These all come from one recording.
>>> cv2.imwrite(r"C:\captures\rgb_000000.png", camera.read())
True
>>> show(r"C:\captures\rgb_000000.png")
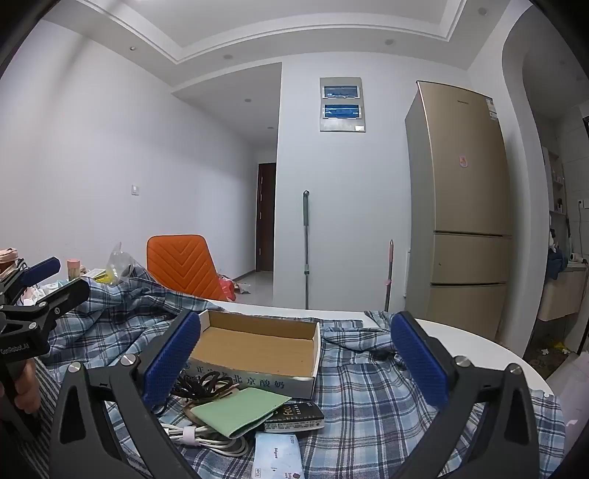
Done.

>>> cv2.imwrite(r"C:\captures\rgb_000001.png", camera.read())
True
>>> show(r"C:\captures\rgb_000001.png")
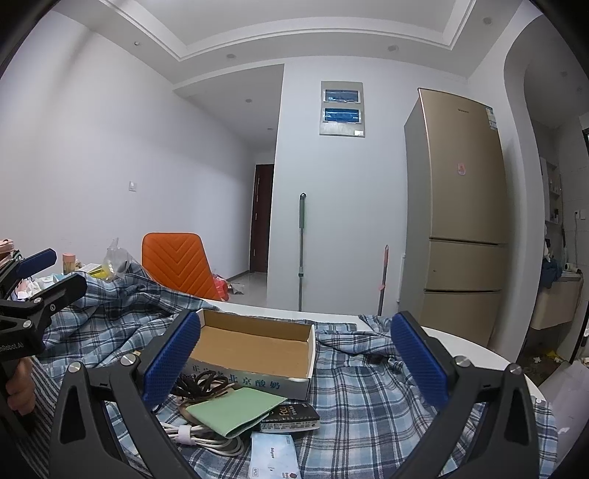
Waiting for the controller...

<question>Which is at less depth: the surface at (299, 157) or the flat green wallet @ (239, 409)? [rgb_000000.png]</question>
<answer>The flat green wallet @ (239, 409).</answer>
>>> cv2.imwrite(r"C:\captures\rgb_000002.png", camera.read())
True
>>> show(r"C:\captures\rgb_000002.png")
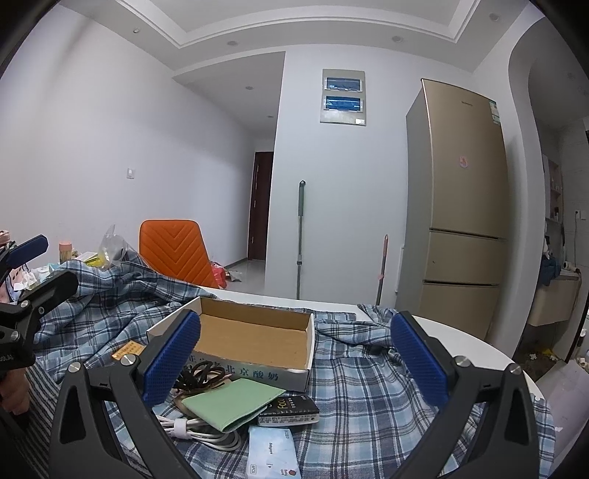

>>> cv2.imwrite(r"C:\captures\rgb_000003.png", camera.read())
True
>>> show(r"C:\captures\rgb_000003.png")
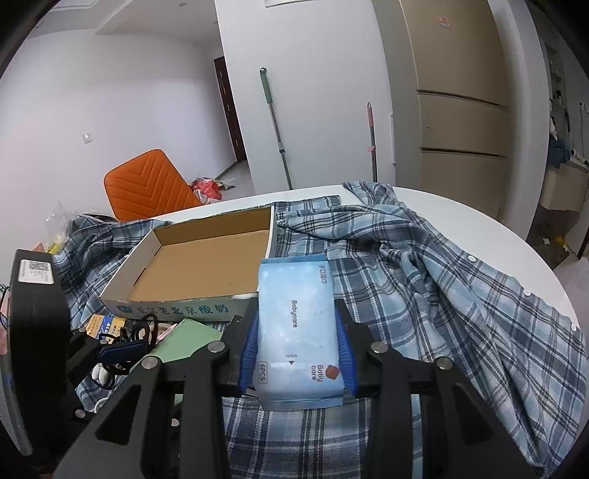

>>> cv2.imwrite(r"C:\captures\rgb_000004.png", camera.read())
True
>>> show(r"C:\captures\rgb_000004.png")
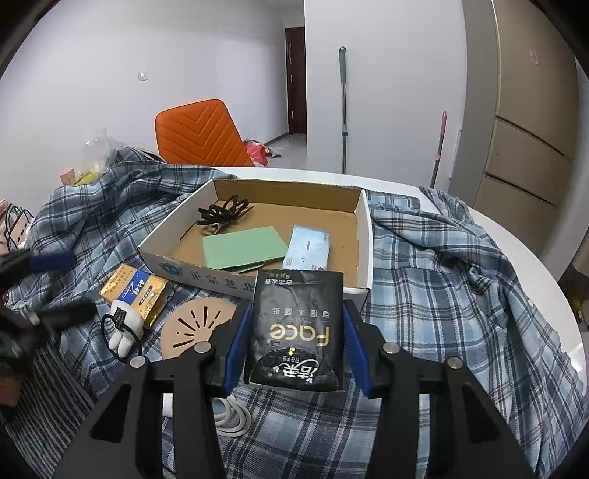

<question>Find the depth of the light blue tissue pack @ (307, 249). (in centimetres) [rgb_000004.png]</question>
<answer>22 centimetres.</answer>
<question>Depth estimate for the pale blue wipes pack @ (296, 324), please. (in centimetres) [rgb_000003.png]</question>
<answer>10 centimetres.</answer>
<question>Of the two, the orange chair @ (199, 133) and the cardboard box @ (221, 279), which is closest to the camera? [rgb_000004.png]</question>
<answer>The cardboard box.</answer>
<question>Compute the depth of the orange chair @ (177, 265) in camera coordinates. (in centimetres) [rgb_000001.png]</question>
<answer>100 centimetres.</answer>
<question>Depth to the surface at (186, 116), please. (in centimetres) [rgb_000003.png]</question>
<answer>245 centimetres.</answer>
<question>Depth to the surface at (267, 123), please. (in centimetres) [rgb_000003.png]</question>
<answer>124 centimetres.</answer>
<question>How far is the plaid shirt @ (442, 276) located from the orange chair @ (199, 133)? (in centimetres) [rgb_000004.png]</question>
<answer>98 centimetres.</answer>
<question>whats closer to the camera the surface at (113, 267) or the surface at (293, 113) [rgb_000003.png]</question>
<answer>The surface at (113, 267).</answer>
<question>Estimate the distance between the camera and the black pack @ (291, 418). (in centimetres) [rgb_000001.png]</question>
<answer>19 centimetres.</answer>
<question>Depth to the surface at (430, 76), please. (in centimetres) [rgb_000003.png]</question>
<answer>57 centimetres.</answer>
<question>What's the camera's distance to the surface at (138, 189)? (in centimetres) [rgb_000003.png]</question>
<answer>81 centimetres.</answer>
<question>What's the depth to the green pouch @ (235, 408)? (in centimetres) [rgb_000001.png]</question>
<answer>19 centimetres.</answer>
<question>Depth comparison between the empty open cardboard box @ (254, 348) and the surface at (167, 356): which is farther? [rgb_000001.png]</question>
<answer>The empty open cardboard box @ (254, 348).</answer>
